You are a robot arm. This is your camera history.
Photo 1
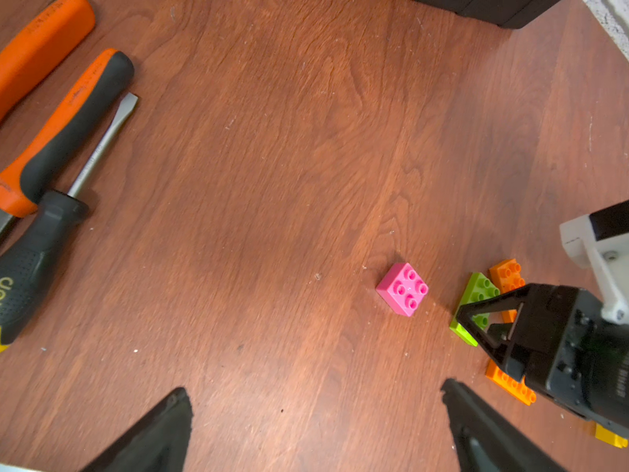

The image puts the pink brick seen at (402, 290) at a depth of 0.223 metres.
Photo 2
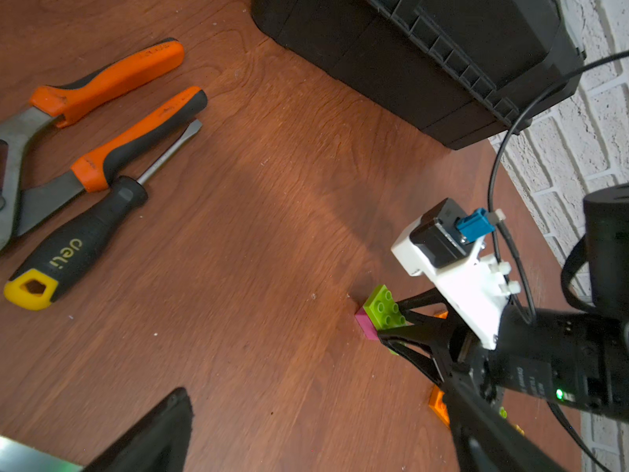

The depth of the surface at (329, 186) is 0.297 metres.
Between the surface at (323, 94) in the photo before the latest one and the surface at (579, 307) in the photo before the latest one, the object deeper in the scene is the surface at (323, 94) in the photo before the latest one.
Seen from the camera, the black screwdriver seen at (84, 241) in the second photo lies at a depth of 0.155 metres.
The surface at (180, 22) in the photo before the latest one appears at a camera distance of 0.205 metres.
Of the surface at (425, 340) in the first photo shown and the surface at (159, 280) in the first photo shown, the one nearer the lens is the surface at (159, 280) in the first photo shown.
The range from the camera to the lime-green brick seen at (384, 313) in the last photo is 0.277 metres.
